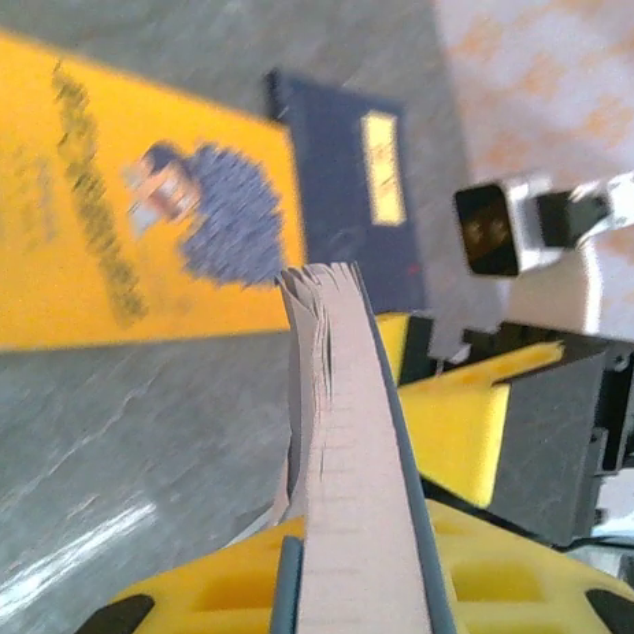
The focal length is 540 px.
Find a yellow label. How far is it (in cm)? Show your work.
Location: (379, 126)
Edges: (378, 113), (388, 225)
Apparent size = √((388 - 378)² + (225 - 113)²) = 112 px
Real size ≈ 9.7 cm
Distance from the camera = focal length · real size / apparent size = 540 · 9.7 / 112 = 46.8 cm
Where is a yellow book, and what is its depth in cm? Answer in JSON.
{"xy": [115, 208], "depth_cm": 27.2}
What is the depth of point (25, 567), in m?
0.23
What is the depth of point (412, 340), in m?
0.26
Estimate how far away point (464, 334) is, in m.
0.27
